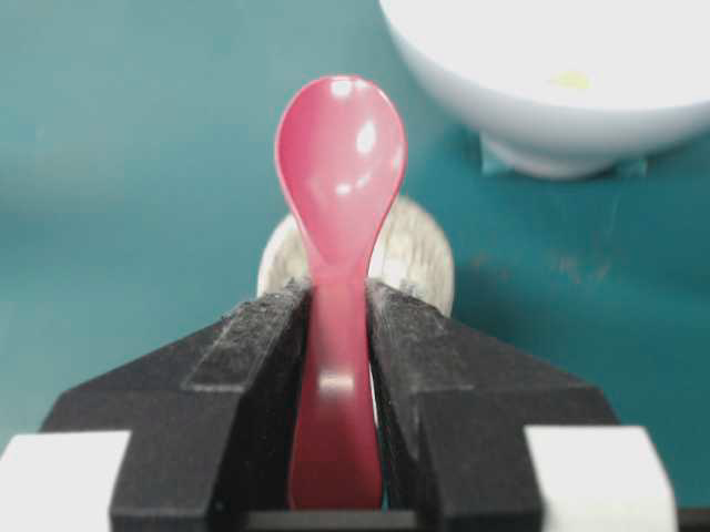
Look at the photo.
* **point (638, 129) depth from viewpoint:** 23 centimetres
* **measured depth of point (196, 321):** 25 centimetres
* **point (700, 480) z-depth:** 21 centimetres
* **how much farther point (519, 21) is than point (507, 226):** 5 centimetres
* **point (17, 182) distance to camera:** 30 centimetres
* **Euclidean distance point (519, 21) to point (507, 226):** 11 centimetres
